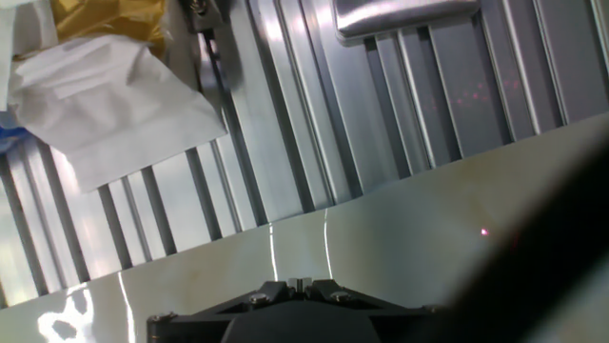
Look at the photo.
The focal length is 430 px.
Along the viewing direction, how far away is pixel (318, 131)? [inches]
13.2 in
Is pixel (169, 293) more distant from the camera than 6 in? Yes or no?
Yes
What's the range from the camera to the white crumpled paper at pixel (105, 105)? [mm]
316 mm
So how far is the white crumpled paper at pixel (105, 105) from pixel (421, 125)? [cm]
23.6 cm
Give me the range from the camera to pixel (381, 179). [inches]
13.2 in
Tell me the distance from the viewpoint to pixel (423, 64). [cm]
32.6 cm
